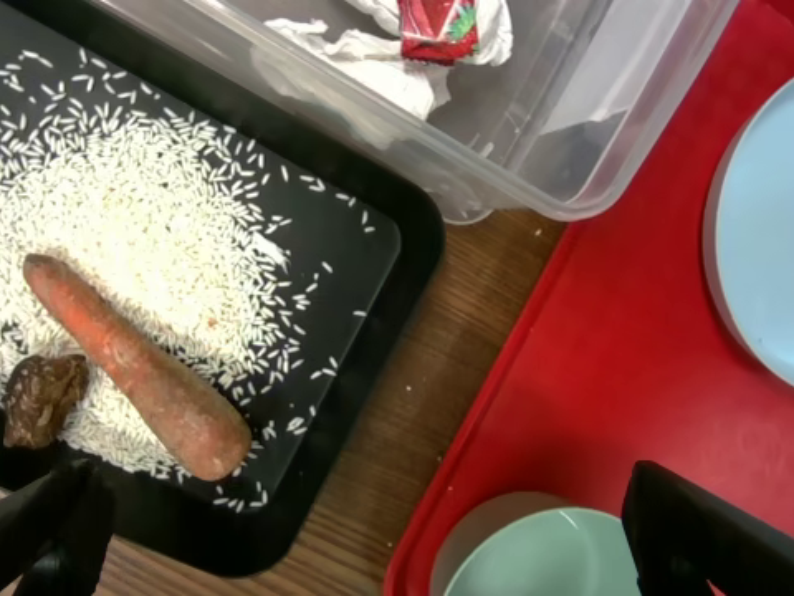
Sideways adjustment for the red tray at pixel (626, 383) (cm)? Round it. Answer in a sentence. The TCP must translate sideways to align with the red tray, by 14 cm to the right.
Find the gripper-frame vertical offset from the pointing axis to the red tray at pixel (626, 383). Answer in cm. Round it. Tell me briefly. It's 10 cm down in the gripper's frame.
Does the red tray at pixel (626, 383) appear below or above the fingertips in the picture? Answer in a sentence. In the picture, the red tray at pixel (626, 383) is above the fingertips.
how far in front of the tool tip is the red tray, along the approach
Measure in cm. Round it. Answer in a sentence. In the gripper's forward direction, the gap from the tips to the red tray measures 17 cm.
